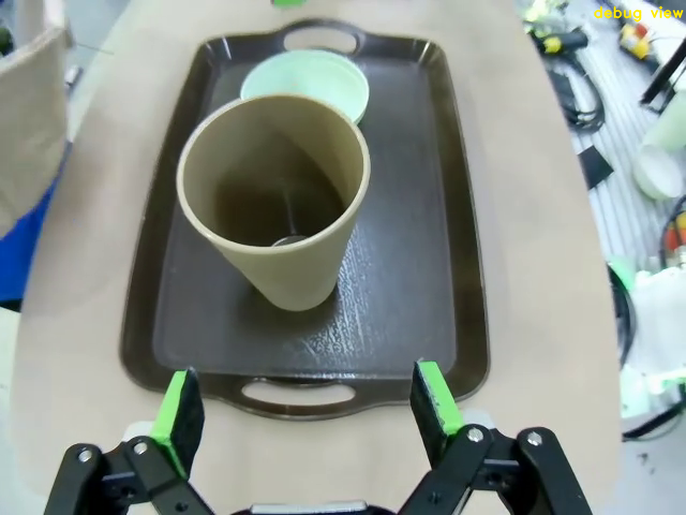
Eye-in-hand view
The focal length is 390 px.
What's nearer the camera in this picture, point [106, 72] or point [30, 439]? point [30, 439]
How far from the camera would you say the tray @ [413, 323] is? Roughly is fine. I'd say 309 millimeters.
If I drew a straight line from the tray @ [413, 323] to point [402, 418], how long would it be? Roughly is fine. About 77 millimeters.
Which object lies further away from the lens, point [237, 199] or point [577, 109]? Point [577, 109] is the farther one.
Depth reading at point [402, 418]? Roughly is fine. Maybe 285 millimeters.
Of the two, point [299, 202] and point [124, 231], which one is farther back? Point [124, 231] lies farther out.
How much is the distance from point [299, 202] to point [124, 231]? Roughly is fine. 187 millimeters or so.
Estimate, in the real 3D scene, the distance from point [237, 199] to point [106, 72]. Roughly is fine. approx 378 millimeters
